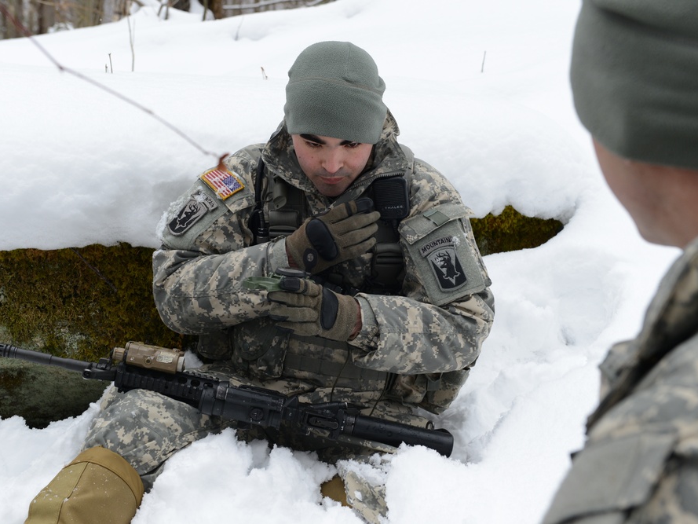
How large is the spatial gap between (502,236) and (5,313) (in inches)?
96.5

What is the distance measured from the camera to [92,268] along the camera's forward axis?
9.93 feet

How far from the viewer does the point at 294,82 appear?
8.37 ft

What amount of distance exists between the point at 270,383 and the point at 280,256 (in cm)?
59

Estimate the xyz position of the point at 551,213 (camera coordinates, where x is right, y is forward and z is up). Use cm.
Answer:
(107, 350, 26)

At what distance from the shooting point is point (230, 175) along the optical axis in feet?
9.07

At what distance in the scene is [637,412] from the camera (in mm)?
664

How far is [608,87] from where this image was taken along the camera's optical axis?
0.94 metres

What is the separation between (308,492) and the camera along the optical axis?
2.43 metres

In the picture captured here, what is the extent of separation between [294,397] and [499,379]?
100 centimetres

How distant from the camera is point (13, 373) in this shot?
3.11 metres

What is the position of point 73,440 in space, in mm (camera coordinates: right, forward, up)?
(-1199, 2848, -775)

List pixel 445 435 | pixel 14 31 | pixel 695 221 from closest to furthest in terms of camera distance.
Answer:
pixel 695 221, pixel 445 435, pixel 14 31

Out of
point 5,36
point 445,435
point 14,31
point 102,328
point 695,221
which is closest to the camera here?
point 695,221

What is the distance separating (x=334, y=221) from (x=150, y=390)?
98 centimetres

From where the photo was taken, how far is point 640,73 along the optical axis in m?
0.90

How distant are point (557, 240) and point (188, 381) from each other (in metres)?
2.00

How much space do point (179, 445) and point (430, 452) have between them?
94 cm

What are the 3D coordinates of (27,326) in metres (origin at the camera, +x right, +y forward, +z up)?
(-1.48, 3.02, -0.30)

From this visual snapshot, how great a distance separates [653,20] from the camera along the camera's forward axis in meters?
0.87

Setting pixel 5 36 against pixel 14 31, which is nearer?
pixel 14 31

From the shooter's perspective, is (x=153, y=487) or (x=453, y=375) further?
(x=453, y=375)

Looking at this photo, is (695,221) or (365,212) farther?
(365,212)
